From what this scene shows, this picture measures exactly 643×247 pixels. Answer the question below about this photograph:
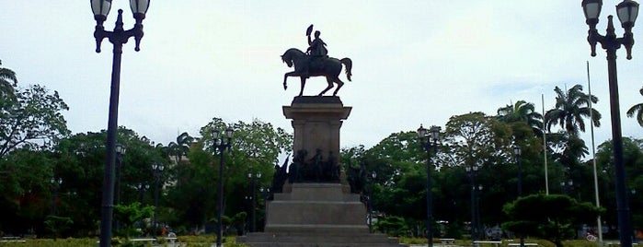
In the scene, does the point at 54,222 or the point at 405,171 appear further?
the point at 405,171

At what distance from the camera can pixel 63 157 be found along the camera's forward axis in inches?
1780

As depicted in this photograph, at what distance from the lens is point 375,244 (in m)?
24.6

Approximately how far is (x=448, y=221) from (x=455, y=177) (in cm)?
465

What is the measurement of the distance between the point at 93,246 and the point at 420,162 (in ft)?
151

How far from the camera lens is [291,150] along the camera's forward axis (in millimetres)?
65625

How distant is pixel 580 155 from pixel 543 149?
315 inches

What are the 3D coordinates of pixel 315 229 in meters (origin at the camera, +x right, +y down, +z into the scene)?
(-0.21, 3.94, 25.75)

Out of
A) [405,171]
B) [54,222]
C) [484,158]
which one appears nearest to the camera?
[54,222]

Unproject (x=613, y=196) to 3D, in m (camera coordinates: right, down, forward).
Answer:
(24.70, 6.19, 58.28)

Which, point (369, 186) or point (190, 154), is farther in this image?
point (190, 154)

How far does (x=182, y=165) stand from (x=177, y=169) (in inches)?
30.9

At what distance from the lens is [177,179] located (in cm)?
7588

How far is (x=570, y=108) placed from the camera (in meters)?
64.4

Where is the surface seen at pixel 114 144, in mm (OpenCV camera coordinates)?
(-3287, 329, 10930)

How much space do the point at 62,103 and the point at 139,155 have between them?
21285mm

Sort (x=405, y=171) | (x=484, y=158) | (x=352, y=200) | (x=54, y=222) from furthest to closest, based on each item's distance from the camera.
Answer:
(x=405, y=171) > (x=484, y=158) > (x=54, y=222) > (x=352, y=200)

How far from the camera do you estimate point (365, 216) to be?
26562 mm

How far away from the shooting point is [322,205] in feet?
87.0

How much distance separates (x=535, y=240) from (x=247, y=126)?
32494 mm

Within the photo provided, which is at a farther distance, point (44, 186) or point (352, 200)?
point (44, 186)

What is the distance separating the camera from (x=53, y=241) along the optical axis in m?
31.9

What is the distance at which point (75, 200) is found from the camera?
55.2m
